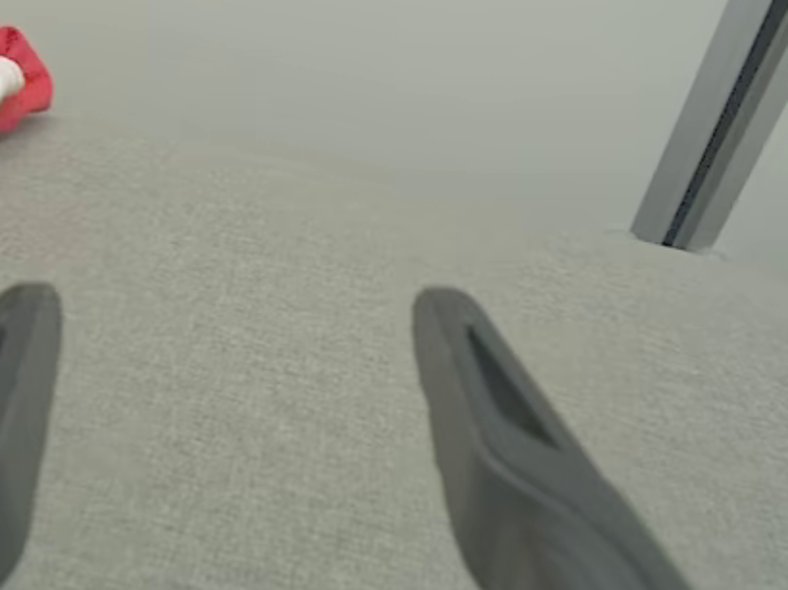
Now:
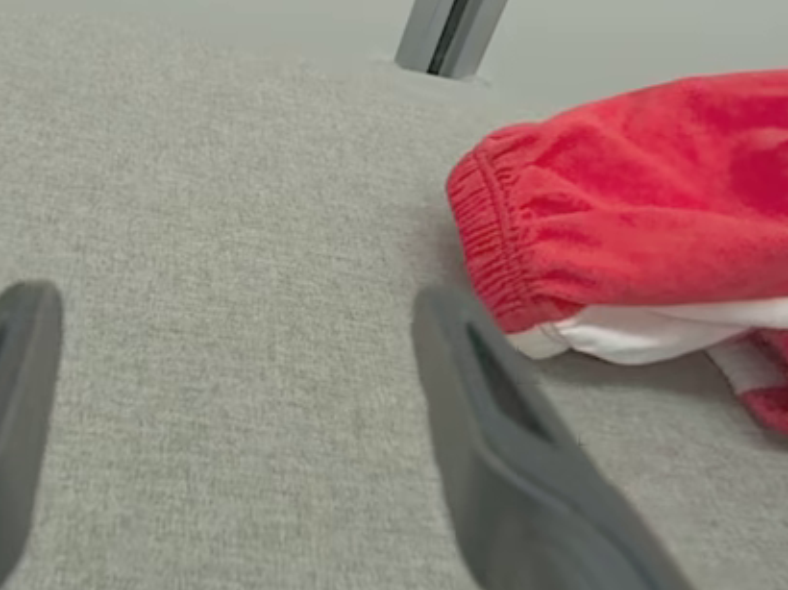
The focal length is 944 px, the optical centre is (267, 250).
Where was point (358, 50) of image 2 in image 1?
[595, 220]
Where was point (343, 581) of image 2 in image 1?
out of view
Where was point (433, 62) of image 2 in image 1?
[668, 233]
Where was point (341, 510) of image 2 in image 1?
out of view
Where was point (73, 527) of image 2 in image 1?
out of view
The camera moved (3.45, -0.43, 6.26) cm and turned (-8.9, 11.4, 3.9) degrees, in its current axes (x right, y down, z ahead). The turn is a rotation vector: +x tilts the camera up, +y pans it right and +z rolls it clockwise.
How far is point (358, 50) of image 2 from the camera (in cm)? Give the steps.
Same point in image 1: (595, 220)
Lens distortion: small
Corrected for the turn = (595, 220) rotated by (8.9, -11.4, -3.9) degrees = (392, 60)
Disparity in x = 392 - 358 = 34 px
Pixels from centre = 392 - 267 = 125 px
Depth = (focal length * move right - pixels from centre * move ahead) / disparity = (944 * 3.45 - 125 * 6.26) / 34 = (3256.8 - 782.5) / 34 = 2474.3 / 34 = 72.8 cm
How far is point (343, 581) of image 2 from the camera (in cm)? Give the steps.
Same point in image 1: out of view, so can't triangulate
Depth by eye ≈ 18.7 cm
